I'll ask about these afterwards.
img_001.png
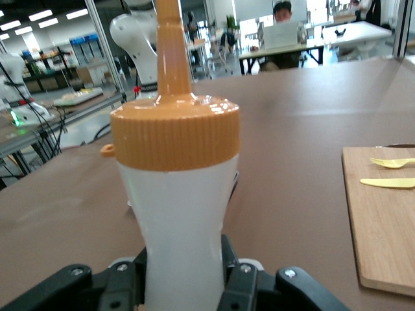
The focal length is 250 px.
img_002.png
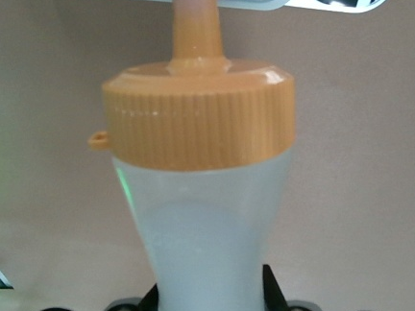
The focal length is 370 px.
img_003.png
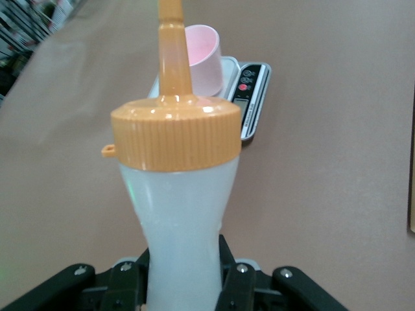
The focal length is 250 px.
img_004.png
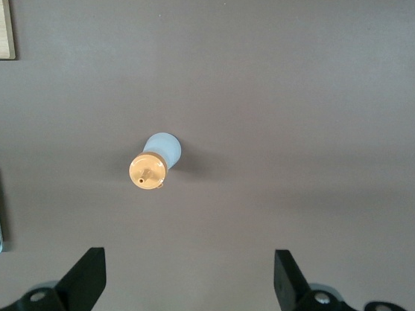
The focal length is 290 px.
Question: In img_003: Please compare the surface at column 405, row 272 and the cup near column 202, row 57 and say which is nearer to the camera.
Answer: The surface at column 405, row 272

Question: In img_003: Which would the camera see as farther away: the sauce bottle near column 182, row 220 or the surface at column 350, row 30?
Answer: The surface at column 350, row 30

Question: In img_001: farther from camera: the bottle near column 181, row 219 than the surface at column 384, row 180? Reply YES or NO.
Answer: NO

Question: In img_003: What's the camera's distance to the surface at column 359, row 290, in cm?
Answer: 27.2 centimeters

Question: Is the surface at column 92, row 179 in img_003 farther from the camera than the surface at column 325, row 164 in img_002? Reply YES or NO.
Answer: YES

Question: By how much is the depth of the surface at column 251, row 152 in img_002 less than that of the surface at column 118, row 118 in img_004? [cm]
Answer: 47.7 centimeters

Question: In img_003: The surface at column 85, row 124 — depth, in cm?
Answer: 51.9 centimeters

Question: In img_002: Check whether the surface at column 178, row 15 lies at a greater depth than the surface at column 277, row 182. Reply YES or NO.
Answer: NO

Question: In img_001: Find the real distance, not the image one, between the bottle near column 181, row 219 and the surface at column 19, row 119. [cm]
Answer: 180.2 centimeters

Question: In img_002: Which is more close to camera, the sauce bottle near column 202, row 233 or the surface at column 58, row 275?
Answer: The sauce bottle near column 202, row 233

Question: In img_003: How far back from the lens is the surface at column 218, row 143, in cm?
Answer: 8.2 centimeters

